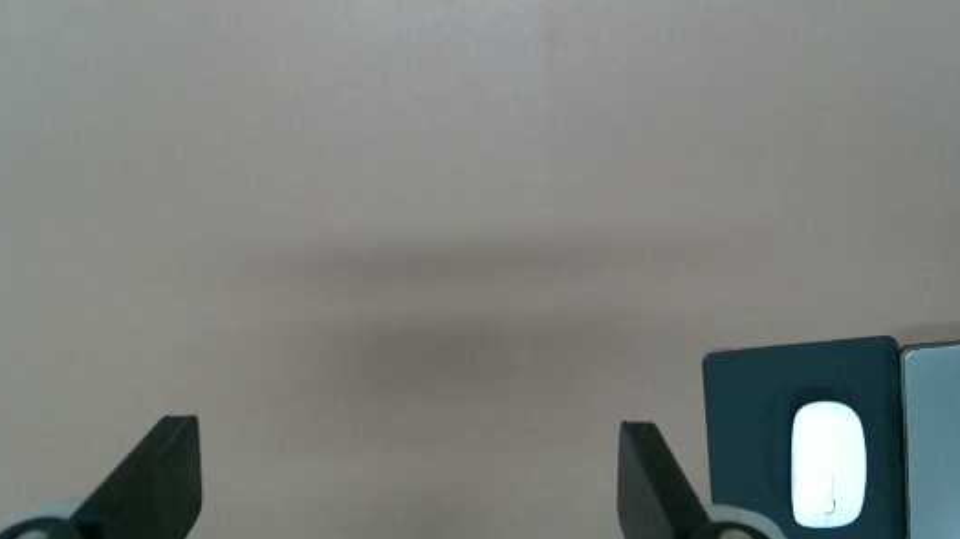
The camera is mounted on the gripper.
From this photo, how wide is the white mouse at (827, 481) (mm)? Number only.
59
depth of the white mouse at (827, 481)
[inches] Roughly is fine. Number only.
23
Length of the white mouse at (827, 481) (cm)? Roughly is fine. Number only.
11
